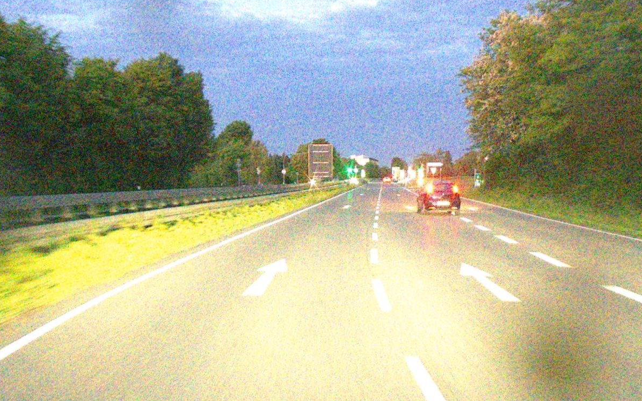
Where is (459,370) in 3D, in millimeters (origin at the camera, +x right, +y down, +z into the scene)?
(1143, 1332, 7168)

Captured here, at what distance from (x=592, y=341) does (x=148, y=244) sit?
30.2 feet

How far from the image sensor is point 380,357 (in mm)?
7594

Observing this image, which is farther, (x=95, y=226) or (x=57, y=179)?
(x=57, y=179)

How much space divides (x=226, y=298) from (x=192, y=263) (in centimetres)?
426

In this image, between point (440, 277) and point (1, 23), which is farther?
point (1, 23)

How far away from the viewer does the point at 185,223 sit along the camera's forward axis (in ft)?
69.6

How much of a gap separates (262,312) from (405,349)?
259 cm

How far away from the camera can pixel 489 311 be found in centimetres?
1036

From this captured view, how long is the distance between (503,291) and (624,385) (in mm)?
5575

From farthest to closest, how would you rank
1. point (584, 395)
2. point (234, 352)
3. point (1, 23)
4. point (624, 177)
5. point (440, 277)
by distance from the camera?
point (1, 23) > point (624, 177) > point (440, 277) > point (234, 352) > point (584, 395)

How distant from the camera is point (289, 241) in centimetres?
2087

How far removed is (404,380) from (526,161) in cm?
6420

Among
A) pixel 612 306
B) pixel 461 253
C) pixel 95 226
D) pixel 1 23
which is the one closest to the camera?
pixel 612 306

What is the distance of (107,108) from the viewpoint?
56.6m

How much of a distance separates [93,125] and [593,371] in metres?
53.7

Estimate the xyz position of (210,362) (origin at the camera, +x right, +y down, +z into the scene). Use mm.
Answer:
(-924, 1281, 7267)

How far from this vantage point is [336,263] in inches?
620

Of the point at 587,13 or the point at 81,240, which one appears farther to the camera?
the point at 587,13

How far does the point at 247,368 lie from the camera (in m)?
7.01

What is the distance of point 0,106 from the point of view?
39904mm

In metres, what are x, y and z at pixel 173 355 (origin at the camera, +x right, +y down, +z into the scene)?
(-1.27, 1.27, 7.53)

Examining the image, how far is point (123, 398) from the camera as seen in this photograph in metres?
6.15
